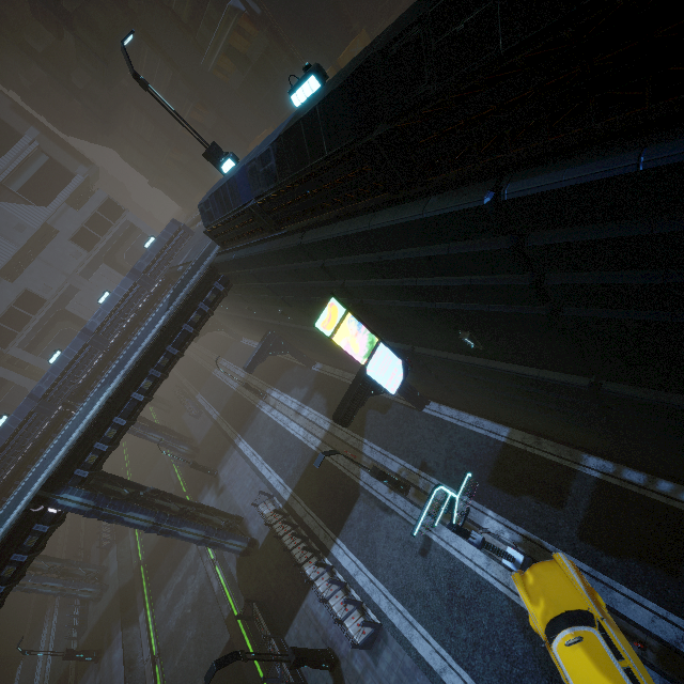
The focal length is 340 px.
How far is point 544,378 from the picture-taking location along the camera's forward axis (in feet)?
30.1

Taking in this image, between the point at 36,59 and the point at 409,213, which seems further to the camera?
the point at 36,59

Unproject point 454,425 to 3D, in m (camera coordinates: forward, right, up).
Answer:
(16.81, 5.54, -4.12)

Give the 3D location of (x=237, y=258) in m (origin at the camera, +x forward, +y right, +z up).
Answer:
(14.31, -4.36, 3.51)

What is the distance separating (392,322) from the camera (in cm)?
1192

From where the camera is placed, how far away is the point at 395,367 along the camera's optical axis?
1341 centimetres

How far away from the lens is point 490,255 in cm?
605

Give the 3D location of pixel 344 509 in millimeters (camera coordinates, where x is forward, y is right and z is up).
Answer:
(18406, 144, -9002)

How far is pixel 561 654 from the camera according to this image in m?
8.83

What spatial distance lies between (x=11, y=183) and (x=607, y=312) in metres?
60.6

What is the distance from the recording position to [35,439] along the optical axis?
2611 centimetres

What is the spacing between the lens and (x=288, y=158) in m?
8.10

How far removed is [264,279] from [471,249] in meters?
10.5

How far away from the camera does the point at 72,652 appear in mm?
24875

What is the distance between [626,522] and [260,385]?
27.7 meters

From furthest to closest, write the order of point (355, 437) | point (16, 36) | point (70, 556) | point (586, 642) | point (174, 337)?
point (70, 556) → point (16, 36) → point (355, 437) → point (174, 337) → point (586, 642)

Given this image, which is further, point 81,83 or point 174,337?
point 81,83

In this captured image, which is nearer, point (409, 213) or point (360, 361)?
point (409, 213)

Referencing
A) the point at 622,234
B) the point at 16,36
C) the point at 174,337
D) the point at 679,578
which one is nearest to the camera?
the point at 622,234

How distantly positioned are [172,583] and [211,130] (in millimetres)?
40156

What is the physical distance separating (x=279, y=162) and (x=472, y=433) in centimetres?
1382

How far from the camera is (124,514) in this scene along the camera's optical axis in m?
17.0

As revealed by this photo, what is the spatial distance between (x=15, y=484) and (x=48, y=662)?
18208 millimetres
